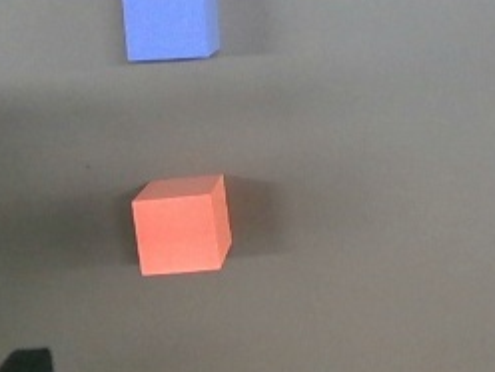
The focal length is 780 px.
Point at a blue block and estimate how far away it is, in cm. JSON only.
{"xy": [172, 13], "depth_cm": 56.8}
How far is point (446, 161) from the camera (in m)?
0.646
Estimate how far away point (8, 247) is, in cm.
66.5
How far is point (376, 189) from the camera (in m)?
0.651
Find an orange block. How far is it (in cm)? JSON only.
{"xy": [180, 213], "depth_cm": 59.5}
